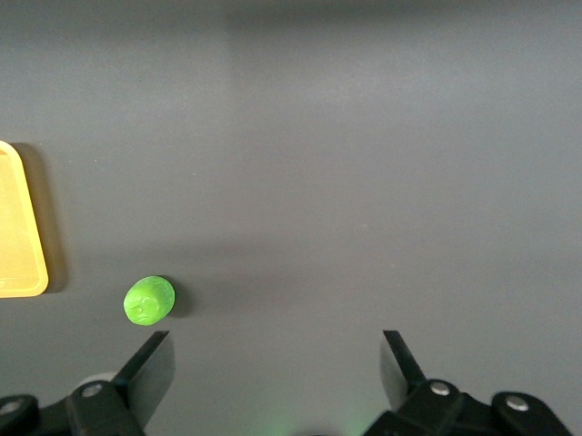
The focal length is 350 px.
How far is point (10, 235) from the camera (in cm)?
60.6
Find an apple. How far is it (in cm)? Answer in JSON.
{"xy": [150, 300], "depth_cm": 56.2}
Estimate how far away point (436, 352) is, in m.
0.637
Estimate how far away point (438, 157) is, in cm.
55.8
